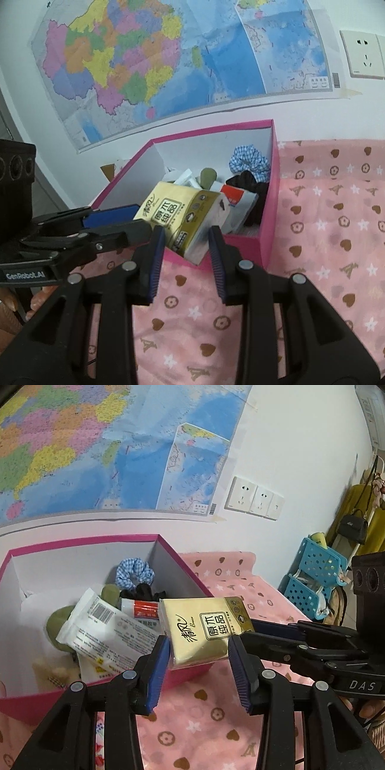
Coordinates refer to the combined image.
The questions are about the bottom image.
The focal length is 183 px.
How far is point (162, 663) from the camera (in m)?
0.091
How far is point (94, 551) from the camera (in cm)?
28.2
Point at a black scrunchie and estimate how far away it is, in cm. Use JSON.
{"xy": [143, 591], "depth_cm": 28.7}
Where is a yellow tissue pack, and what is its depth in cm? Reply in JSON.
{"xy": [202, 628], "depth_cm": 12.3}
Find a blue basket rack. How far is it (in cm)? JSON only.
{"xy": [314, 575], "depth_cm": 78.7}
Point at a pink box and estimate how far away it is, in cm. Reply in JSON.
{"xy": [80, 542], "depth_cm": 25.6}
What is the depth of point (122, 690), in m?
0.063
